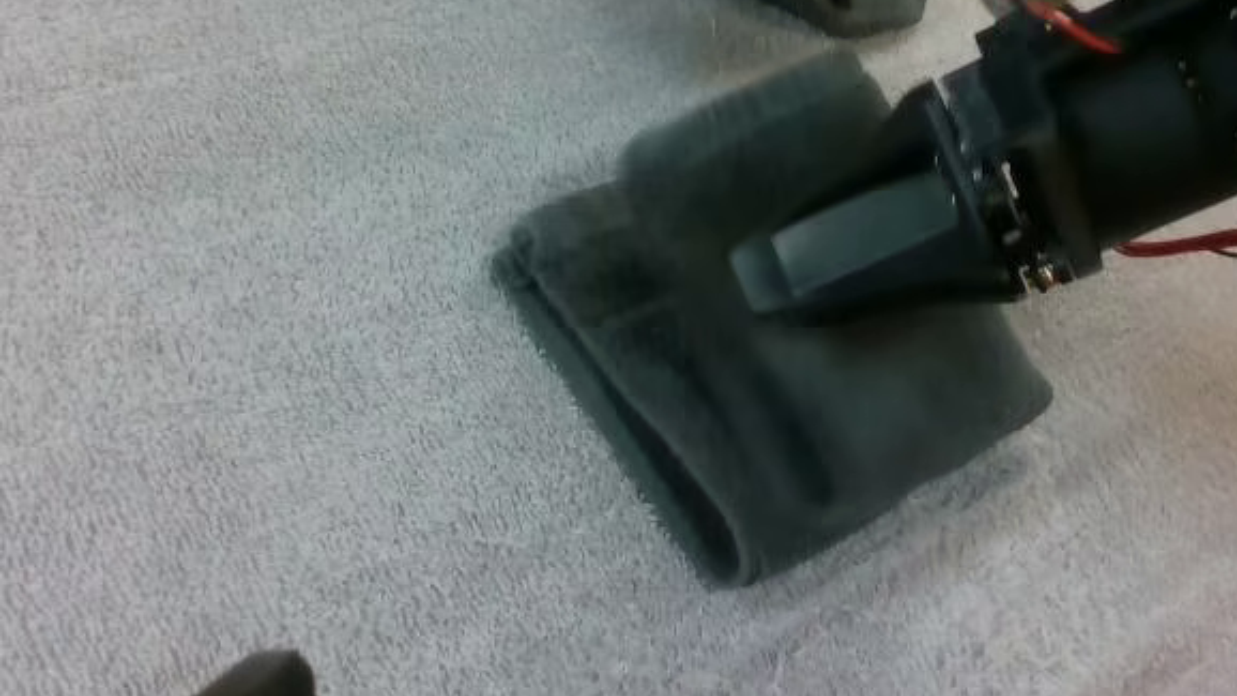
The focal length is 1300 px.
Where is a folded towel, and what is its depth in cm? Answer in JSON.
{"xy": [707, 341], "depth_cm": 38.4}
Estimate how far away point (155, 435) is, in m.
0.323
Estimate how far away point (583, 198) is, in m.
0.405
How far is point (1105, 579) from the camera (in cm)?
44.4
